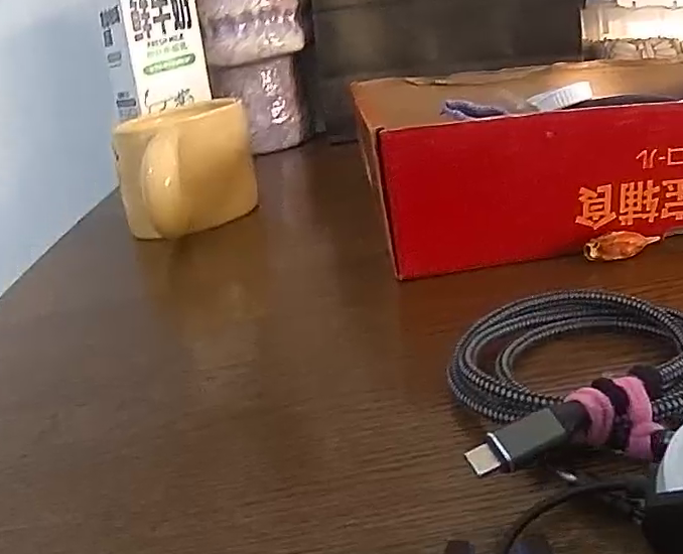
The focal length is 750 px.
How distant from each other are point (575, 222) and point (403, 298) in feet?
0.29

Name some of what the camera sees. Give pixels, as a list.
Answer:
- thin black cord [504, 549]

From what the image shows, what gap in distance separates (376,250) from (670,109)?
0.17 meters

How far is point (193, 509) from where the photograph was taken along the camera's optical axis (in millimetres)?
215

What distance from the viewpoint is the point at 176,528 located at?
8.17 inches

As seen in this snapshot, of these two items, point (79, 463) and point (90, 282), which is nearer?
point (79, 463)

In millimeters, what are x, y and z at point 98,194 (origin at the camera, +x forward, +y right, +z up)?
(861, -291, 101)

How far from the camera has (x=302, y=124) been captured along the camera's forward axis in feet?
2.45

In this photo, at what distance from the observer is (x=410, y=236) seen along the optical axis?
0.34 m

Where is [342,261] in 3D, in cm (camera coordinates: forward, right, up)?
(39.4, 0.0, 0.8)

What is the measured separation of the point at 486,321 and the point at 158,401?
128 mm

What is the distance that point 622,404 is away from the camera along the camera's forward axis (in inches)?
7.44

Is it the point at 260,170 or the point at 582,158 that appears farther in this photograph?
the point at 260,170

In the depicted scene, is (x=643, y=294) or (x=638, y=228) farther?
(x=638, y=228)

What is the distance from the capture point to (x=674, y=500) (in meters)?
0.14

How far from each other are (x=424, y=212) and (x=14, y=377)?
207 mm

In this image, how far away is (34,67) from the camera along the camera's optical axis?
813 mm

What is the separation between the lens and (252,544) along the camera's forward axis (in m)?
0.20
